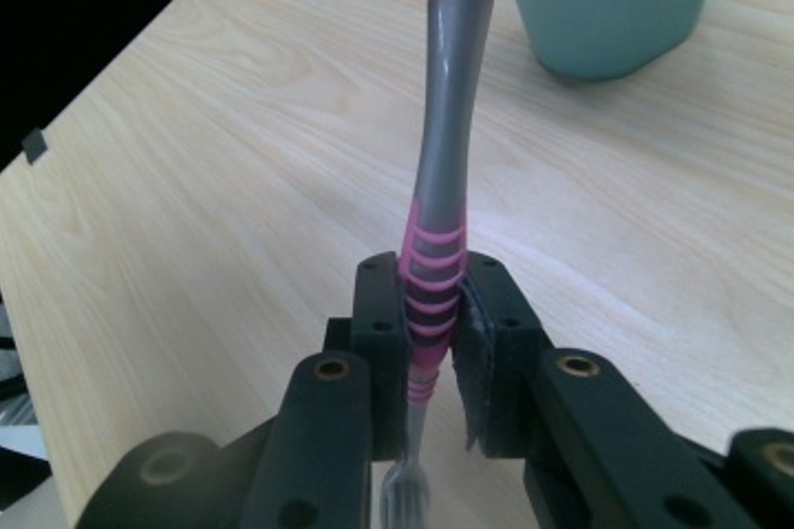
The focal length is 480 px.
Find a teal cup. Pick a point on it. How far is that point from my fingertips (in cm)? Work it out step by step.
Where the fingertips would meet: at (420, 291), depth ≈ 11.2 cm
Teal cup: at (596, 38), depth ≈ 19.0 cm
Forward = object depth - fingertip depth = 19.0 - 11.2 = 7.8 cm
Right of the fingertips ≈ 7.7 cm
Down from the fingertips ≈ -9.7 cm
Total distance = √(forward² + right² + down²) = √(7.8² + 7.7² + (-9.7)²) = 14.6 cm
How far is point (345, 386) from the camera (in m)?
0.07
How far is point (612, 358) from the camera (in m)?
0.16
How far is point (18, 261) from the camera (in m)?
0.34
